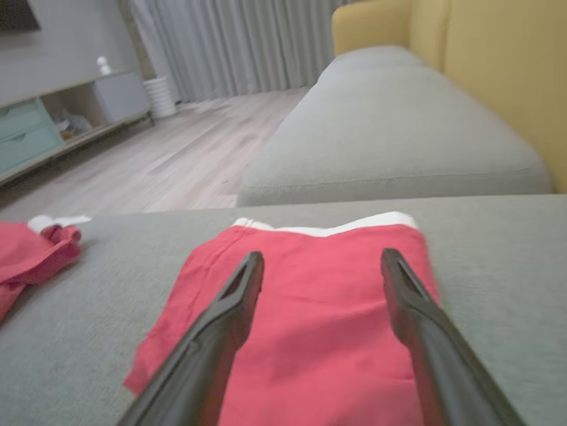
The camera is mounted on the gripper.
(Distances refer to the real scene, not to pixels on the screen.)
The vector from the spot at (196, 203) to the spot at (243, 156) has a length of 0.53 m.
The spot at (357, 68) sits 1.40 m from the camera.
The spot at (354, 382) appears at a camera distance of 0.12 m.
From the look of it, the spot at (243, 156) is 1.75 m from the camera.
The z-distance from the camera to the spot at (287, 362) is 0.14 m.
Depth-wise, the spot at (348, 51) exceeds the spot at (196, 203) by 1.07 m.
